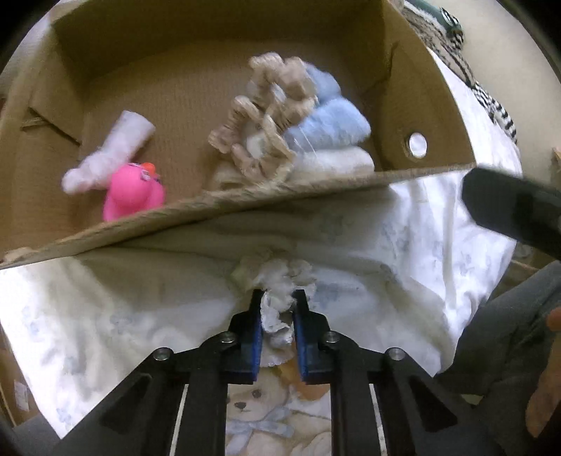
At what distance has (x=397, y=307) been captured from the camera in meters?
0.15

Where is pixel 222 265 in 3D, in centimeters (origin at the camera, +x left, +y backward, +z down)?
(3.5, -13.2, 1.6)

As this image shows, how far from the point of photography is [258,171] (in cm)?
12.0

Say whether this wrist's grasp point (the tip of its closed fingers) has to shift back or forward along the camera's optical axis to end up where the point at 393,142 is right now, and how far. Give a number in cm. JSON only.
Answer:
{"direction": "forward", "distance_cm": 2.9}

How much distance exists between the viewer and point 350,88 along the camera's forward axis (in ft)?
0.56

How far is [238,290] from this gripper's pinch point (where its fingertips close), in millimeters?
25

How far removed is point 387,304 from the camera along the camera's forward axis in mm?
149

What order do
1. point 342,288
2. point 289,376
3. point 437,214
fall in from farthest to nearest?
point 437,214 > point 342,288 > point 289,376

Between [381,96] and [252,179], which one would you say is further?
[381,96]

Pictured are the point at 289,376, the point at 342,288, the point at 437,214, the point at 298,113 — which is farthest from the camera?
the point at 437,214

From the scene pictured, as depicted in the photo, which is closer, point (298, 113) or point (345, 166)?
point (298, 113)

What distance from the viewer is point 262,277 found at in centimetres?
12.3

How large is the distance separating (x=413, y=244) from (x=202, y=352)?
182 millimetres

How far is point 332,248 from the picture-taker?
0.486 ft

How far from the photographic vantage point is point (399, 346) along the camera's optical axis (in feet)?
0.47

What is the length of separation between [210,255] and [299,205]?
0.07 metres

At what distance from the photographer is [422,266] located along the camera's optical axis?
0.16 meters

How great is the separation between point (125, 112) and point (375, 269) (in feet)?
0.72

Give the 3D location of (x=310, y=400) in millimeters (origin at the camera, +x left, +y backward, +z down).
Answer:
(-22, -117, 111)

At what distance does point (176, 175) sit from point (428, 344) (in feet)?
0.84

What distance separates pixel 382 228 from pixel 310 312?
0.345ft

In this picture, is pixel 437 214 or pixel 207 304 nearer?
pixel 207 304

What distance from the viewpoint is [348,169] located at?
0.13 metres

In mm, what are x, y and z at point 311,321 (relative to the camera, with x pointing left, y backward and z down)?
(-15, -92, 37)

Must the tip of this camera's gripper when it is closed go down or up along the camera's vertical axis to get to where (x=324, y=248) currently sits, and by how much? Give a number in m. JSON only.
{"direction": "up", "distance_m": 0.028}

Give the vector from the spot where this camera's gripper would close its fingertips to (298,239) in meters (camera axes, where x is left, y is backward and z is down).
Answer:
(-0.014, -0.014, -0.034)

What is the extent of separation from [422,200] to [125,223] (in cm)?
22.2
